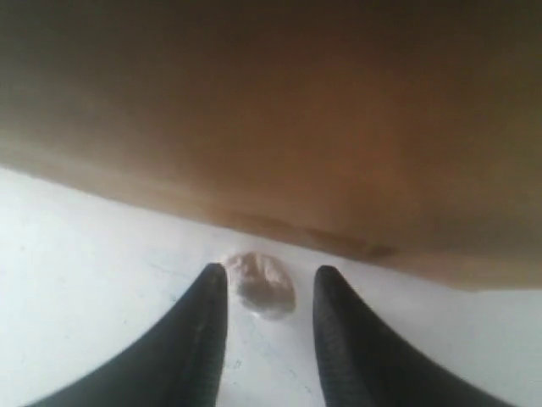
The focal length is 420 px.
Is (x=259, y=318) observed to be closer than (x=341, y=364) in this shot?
No

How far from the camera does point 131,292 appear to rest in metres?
0.139

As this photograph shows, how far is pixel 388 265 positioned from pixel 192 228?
6.8cm

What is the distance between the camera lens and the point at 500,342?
14.2 centimetres

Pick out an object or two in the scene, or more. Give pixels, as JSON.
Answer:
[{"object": "bag wall", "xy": [279, 127]}]

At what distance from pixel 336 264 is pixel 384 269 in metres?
0.017

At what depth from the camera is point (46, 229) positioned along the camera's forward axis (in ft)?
0.460

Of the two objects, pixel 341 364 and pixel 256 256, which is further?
pixel 256 256

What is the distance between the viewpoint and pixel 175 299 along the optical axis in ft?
0.455

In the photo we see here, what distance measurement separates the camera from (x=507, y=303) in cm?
14.4

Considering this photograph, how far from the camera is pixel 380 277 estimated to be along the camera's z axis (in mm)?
143

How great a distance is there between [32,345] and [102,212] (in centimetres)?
4.7

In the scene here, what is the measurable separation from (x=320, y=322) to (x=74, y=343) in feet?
0.272

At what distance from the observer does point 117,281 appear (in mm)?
139

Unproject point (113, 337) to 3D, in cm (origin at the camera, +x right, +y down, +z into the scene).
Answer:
(-5.1, 4.9, 13.6)

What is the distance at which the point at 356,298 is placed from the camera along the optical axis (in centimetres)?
9.7

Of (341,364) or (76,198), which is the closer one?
(341,364)

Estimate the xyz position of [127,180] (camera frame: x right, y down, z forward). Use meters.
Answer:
(-0.048, -0.002, 0.140)
